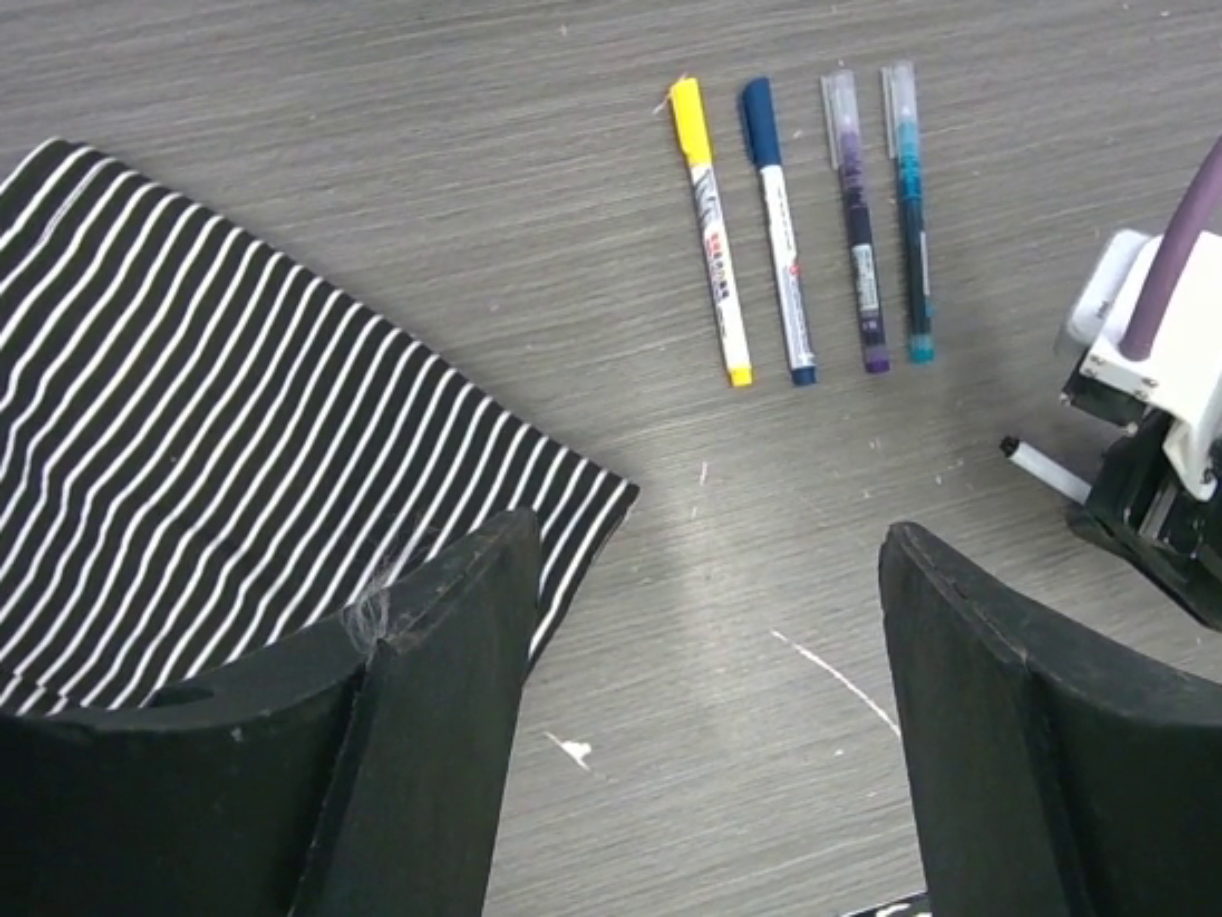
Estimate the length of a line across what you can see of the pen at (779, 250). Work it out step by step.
Actual size ≈ 13.9 cm
Endpoints: (753, 82), (801, 383)
Size in the image = √((801 − 753)² + (383 − 82)²) = 305 px
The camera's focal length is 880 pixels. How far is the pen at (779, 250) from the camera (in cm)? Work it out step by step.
Depth = focal length × actual size ÷ size in the image = 880 × 13.9 ÷ 305 = 40.1 cm
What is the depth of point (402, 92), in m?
0.384
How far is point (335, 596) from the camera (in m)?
0.350
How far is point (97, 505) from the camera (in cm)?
33.7
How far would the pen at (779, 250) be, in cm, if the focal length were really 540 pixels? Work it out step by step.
Depth = focal length × actual size ÷ size in the image = 540 × 13.9 ÷ 305 = 24.6 cm
